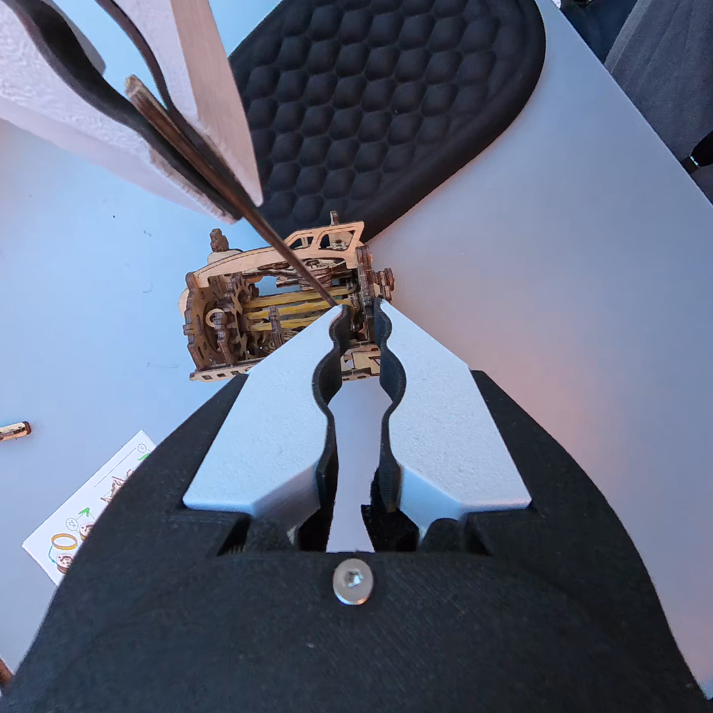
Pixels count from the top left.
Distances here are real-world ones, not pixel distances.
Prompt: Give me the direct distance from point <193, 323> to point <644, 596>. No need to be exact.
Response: about 6 inches

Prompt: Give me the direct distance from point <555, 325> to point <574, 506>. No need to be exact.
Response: about 6 inches

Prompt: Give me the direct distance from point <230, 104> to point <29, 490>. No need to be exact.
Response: about 13 inches

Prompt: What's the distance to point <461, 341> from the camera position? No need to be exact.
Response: about 8 inches

